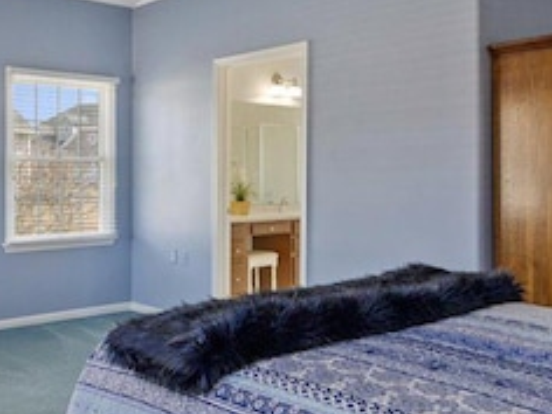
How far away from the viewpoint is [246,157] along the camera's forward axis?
6.56m

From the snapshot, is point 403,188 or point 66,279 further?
point 66,279

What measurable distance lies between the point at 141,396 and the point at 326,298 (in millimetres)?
592

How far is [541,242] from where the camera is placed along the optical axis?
409 cm

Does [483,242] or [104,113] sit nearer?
[483,242]

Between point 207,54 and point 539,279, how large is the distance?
294 cm

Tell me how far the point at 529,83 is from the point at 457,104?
38 cm

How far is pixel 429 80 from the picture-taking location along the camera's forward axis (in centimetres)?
436

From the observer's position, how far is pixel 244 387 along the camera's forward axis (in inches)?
62.8

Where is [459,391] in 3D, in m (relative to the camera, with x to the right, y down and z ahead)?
(0.36, 0.37, 1.56)

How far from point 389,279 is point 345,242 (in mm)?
2234

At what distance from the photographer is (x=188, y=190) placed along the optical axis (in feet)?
19.2

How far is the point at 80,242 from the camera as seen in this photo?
5.93m

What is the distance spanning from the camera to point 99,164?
617cm

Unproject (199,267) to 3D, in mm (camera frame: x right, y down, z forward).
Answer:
(-635, 484, 5793)

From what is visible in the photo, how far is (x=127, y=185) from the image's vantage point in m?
6.32

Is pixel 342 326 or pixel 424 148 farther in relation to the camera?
pixel 424 148

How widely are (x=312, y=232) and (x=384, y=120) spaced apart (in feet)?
3.03

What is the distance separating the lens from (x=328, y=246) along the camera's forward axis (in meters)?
4.91

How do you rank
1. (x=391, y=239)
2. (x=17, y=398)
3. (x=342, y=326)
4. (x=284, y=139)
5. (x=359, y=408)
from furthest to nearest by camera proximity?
(x=284, y=139) → (x=391, y=239) → (x=17, y=398) → (x=342, y=326) → (x=359, y=408)

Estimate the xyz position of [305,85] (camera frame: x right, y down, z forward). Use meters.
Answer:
(0.18, -0.84, 5.00)

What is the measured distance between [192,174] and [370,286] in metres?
3.53

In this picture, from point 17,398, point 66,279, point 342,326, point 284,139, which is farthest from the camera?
point 284,139
